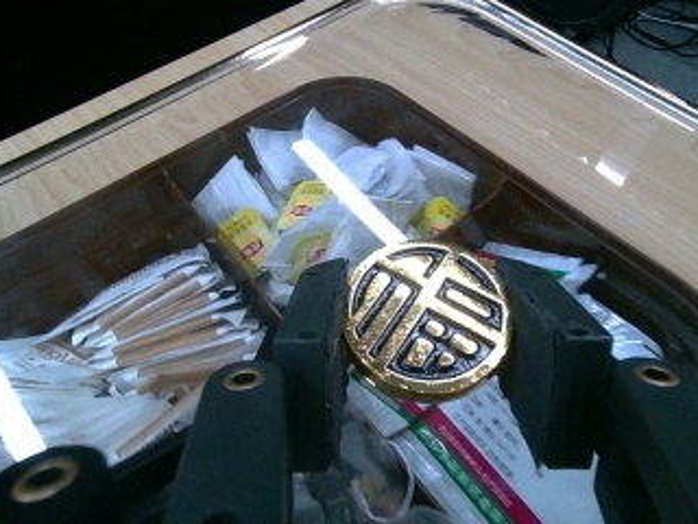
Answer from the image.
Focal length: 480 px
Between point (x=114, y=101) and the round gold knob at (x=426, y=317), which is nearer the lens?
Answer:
round gold knob at (x=426, y=317)
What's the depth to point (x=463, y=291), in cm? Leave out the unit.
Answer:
9.2
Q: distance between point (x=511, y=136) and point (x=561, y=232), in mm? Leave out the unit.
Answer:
139
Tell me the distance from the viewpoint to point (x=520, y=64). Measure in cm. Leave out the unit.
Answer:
37.6
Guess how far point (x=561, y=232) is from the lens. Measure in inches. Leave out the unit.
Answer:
8.3
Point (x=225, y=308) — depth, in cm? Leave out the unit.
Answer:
21.5
